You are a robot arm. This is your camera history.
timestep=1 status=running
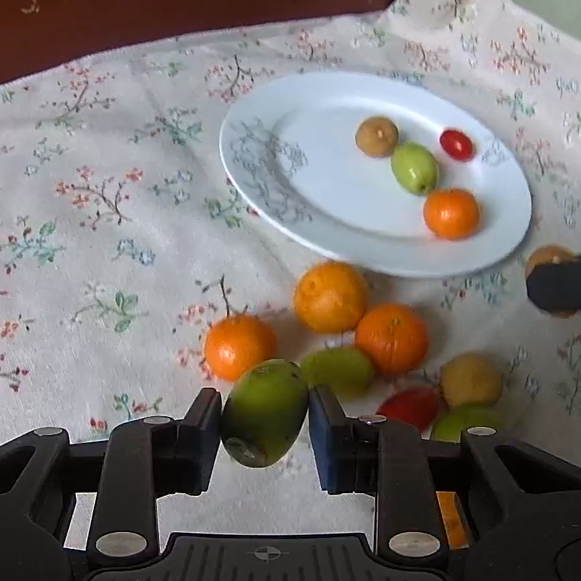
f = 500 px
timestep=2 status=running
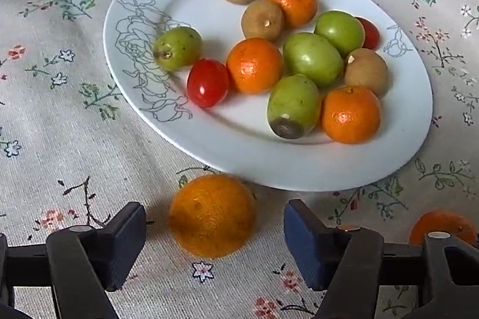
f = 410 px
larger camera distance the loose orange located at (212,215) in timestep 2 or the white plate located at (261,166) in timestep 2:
the white plate
